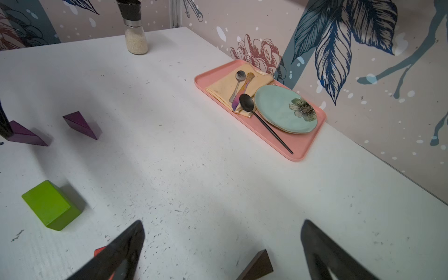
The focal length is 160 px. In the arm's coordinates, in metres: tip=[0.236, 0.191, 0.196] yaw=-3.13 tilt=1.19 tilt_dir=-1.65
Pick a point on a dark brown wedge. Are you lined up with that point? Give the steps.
Dark brown wedge: pixel (257, 265)
Going straight down, the gripper lands at: (195, 261)
Error right in the picture ≈ 0.084 m
Error up in the picture ≈ -0.005 m
Picture right, in the arm's axes = (cos(yaw), sin(yaw)) = (cos(-3.13), sin(-3.13)) = (-1.000, -0.012)
Picture up, in the arm's axes = (-sin(yaw), cos(yaw)) = (0.012, -1.000)
Move = error right · picture right + error up · picture up = 0.084 · (-1.000, -0.012) + (-0.005) · (0.012, -1.000) = (-0.084, 0.004) m
New position = tip + move = (0.236, 0.191) + (-0.084, 0.004) = (0.152, 0.195) m
Distance to move = √((-0.084)² + 0.004²) = 0.084 m
Lined up (within 0.02 m)? 0.084 ≥ 0.02, so no
